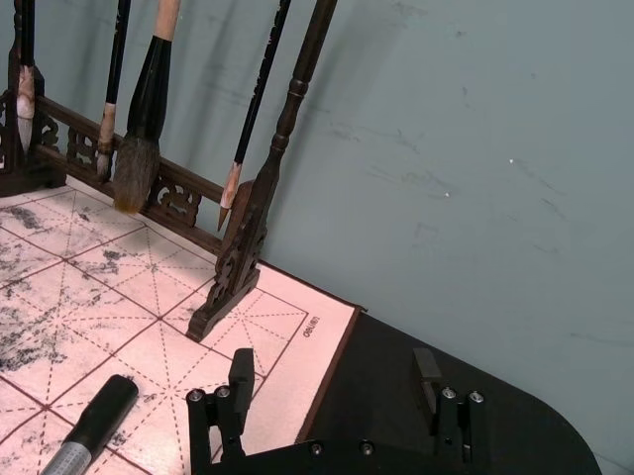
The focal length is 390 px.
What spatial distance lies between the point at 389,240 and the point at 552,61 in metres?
0.21

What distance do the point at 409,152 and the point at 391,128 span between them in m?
0.03

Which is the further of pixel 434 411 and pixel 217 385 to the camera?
pixel 217 385

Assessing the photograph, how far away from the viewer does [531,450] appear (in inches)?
12.94

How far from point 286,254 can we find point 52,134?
0.27 metres

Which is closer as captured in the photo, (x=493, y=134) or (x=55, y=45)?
(x=493, y=134)

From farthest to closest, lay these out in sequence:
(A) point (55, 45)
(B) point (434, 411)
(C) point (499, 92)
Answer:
1. (A) point (55, 45)
2. (C) point (499, 92)
3. (B) point (434, 411)

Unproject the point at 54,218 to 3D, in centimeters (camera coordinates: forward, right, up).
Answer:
(38.1, -25.6, 1.9)

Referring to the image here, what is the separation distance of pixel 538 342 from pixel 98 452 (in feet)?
1.31

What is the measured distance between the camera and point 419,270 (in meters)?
0.41

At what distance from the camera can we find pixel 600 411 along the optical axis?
1.351ft

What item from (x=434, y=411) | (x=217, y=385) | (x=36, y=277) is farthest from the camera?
(x=36, y=277)

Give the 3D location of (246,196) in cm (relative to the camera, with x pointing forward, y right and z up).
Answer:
(30.5, -5.4, 3.2)

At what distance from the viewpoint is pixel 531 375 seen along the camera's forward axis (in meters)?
0.42

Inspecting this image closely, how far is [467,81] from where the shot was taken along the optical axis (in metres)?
0.34

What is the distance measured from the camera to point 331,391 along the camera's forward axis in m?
0.31

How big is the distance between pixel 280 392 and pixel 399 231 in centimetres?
20.0

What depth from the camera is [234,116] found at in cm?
41.4

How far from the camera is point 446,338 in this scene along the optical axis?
0.43 metres

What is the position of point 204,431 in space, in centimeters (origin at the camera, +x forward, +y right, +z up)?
(12.4, -3.5, -6.2)

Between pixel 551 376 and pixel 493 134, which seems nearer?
pixel 493 134

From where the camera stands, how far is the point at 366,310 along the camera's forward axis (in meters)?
0.43

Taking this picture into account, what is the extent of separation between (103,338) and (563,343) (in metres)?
0.43
